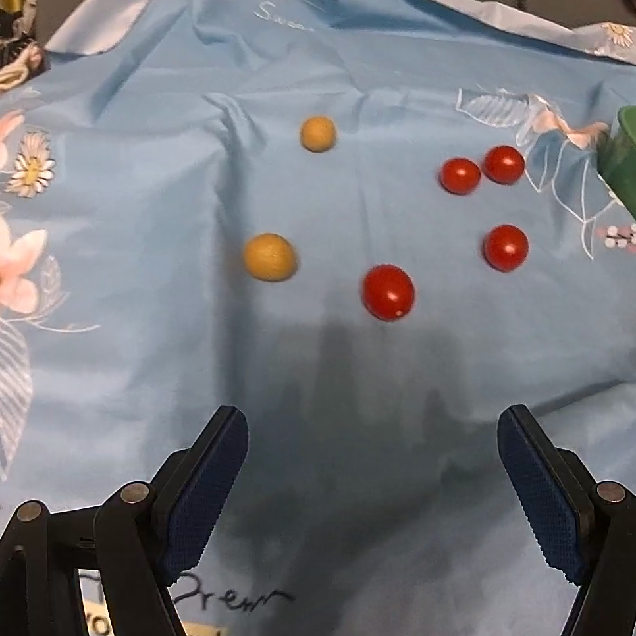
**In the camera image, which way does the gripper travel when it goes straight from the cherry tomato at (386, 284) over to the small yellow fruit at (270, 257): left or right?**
Left

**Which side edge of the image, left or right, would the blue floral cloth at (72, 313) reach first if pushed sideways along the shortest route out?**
Left

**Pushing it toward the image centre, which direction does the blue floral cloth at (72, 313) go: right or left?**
Right

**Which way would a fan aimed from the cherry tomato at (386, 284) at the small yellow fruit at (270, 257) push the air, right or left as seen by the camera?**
Left

